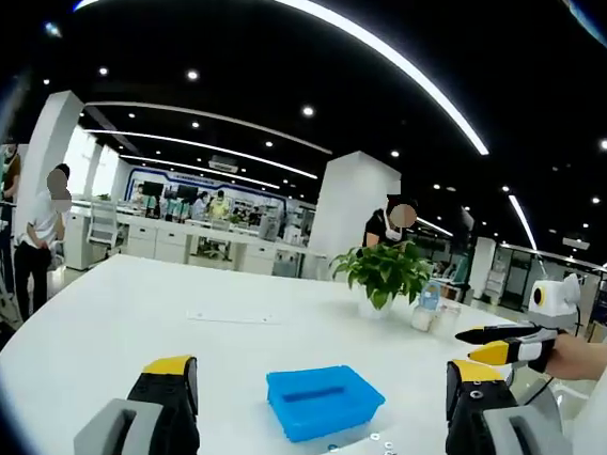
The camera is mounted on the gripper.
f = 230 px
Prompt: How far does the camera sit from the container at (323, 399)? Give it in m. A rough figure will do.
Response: Roughly 0.31 metres

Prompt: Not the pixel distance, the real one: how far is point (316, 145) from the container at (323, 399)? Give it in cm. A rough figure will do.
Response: Roughly 373 centimetres

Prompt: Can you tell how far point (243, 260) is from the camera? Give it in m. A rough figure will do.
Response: Roughly 2.71 metres

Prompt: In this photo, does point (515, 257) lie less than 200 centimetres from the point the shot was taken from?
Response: No

